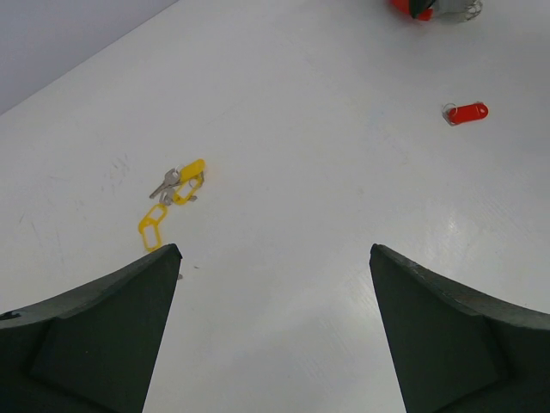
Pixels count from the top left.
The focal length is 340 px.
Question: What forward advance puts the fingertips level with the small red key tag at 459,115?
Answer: 11.3in

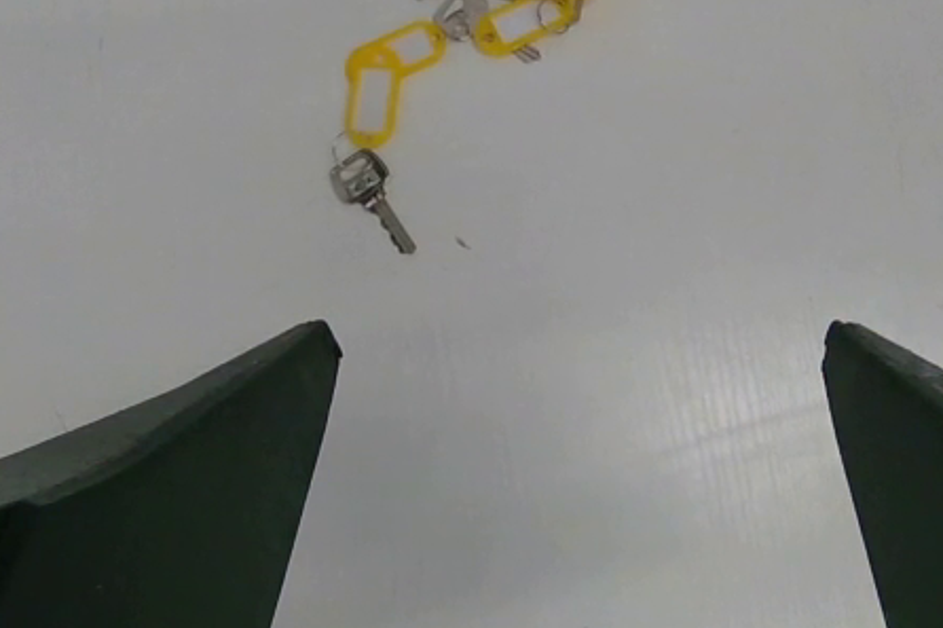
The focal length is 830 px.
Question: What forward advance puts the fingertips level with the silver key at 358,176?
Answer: 6.9in

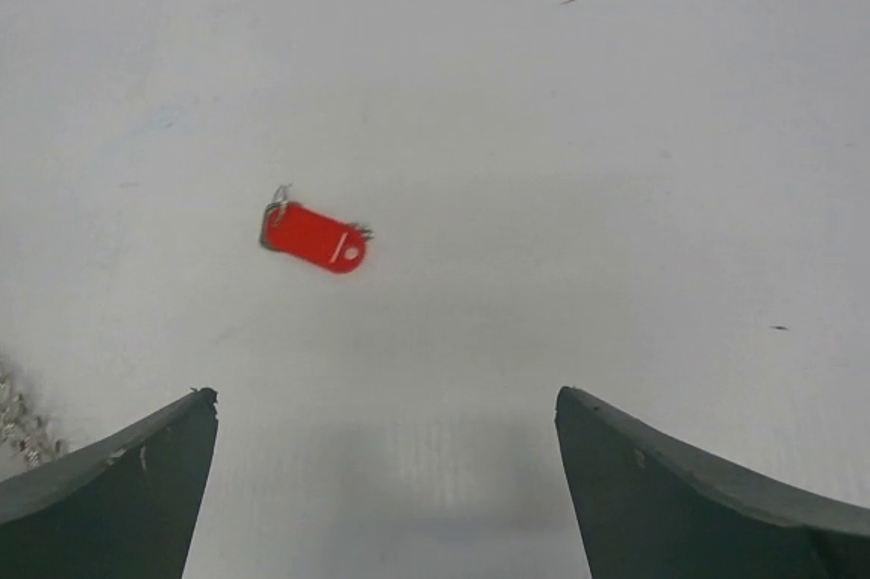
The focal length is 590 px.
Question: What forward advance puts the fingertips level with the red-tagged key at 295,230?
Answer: 4.8in

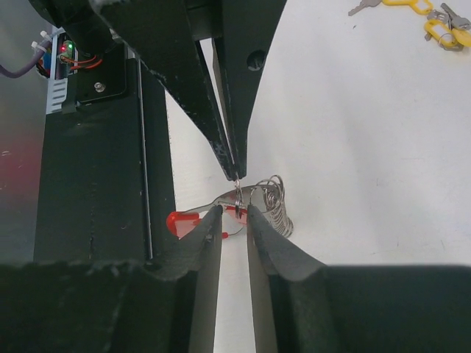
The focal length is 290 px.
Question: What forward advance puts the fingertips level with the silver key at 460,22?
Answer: 12.3in

